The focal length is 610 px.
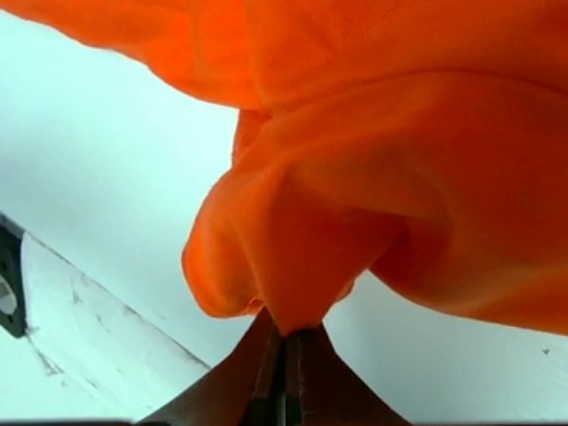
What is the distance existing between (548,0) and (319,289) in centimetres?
7.4

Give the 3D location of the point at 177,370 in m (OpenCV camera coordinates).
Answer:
(-0.050, 0.074, 0.283)

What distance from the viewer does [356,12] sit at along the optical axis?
5.23 inches

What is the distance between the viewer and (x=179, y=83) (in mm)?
210

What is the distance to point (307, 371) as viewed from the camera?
0.318 ft

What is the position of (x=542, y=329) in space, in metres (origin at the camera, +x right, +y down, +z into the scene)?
(0.059, 0.026, 0.133)

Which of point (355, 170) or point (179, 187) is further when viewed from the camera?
point (179, 187)

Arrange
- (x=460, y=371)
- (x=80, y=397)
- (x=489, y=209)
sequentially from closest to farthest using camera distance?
(x=489, y=209) → (x=460, y=371) → (x=80, y=397)

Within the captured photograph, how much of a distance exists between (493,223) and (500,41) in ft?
0.122

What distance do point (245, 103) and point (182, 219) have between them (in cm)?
6.9

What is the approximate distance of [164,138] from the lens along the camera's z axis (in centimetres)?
23.5

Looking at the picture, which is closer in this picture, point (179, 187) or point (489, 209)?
point (489, 209)

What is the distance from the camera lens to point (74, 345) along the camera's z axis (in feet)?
1.131

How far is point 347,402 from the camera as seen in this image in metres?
0.084

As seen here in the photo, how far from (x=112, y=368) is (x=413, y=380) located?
0.189m

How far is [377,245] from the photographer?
13.7 cm

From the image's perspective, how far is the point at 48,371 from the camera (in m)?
0.382

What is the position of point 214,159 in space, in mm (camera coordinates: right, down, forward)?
(-25, -19, 221)

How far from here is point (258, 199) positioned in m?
0.130

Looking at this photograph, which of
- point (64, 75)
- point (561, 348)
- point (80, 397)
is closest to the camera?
point (561, 348)

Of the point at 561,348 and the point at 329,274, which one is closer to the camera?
the point at 329,274

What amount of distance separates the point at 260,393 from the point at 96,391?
289 millimetres

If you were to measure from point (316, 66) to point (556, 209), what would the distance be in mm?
61
